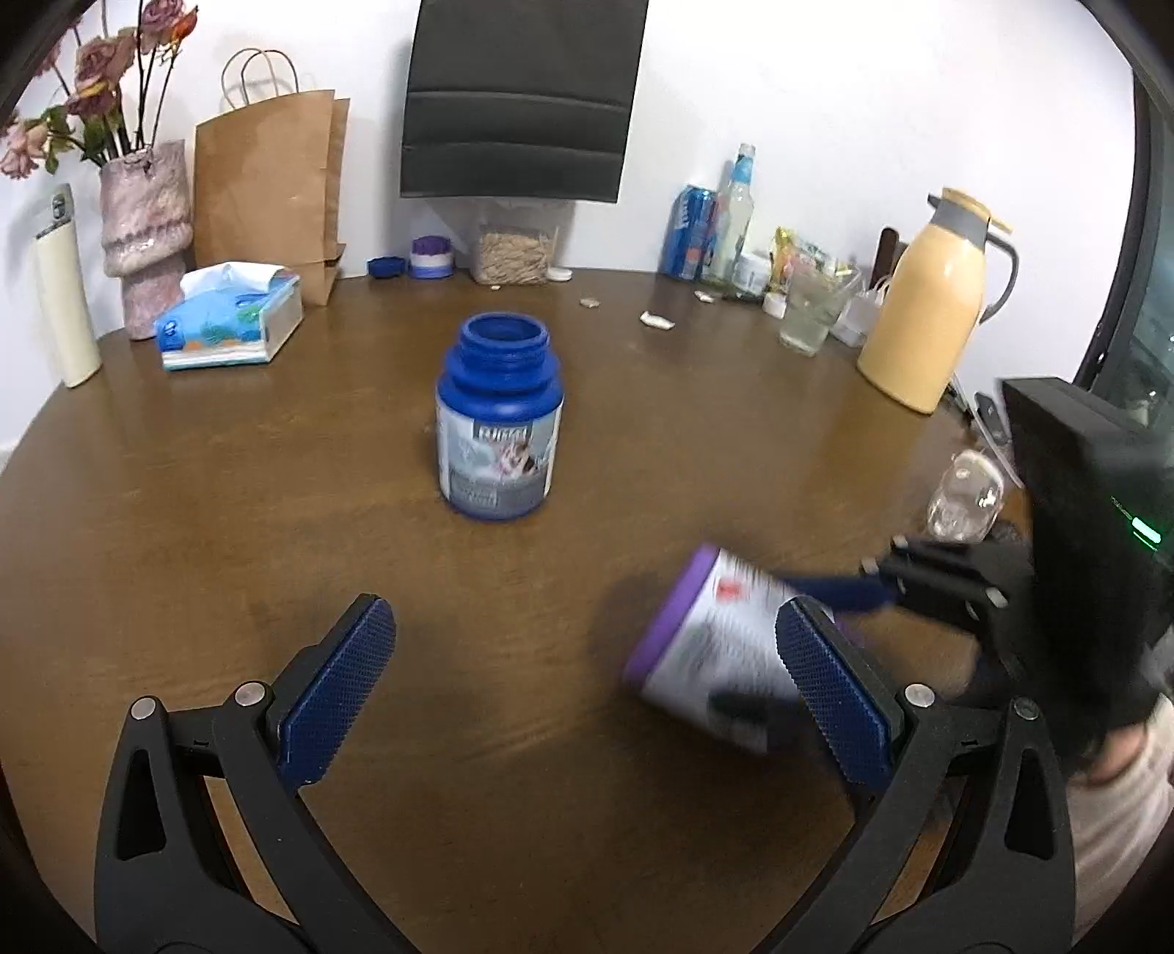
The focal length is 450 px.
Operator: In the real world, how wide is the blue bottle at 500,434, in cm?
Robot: 6.0cm.
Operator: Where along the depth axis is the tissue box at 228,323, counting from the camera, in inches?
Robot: 11.3in.
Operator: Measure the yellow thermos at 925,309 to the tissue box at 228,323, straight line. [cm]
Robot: 75.6cm.
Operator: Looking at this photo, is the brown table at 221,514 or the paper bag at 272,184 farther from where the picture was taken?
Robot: The paper bag.
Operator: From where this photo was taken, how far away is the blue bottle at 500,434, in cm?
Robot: 20.4cm.
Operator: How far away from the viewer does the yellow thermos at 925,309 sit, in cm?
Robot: 42.5cm.
